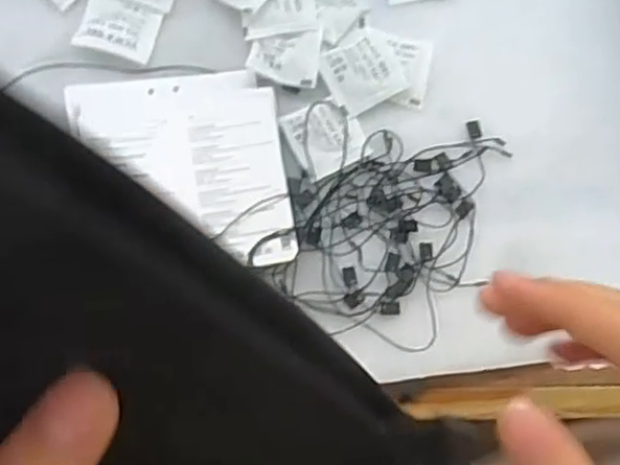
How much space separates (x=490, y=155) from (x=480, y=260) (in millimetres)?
61

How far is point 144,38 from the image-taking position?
1.302ft

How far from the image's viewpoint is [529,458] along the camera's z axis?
0.196 meters

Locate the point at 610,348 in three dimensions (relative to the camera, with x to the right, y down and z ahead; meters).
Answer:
(0.085, 0.033, 0.199)

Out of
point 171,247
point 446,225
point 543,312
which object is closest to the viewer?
point 171,247

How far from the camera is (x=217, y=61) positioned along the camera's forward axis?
15.73 inches

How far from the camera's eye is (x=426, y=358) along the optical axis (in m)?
0.378

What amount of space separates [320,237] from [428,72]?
0.116 metres

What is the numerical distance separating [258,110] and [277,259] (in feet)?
0.268

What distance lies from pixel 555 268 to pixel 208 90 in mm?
215

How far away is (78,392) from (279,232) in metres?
0.234

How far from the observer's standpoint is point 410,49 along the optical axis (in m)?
0.406

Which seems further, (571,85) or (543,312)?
(571,85)

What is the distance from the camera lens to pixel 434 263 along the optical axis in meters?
0.389

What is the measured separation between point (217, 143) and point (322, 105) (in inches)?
2.38

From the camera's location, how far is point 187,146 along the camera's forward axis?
15.25 inches

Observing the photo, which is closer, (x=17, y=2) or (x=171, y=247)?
(x=171, y=247)

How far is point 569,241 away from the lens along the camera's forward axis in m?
0.403

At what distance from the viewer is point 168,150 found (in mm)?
385

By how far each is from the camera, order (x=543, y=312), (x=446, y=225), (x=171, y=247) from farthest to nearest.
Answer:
(x=446, y=225) > (x=543, y=312) > (x=171, y=247)

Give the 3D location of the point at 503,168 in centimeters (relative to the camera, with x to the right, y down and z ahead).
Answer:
(11.0, -3.6, 40.5)

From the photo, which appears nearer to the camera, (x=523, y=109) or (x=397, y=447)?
(x=397, y=447)

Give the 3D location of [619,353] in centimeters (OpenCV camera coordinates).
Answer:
(8.7, 3.4, 19.8)
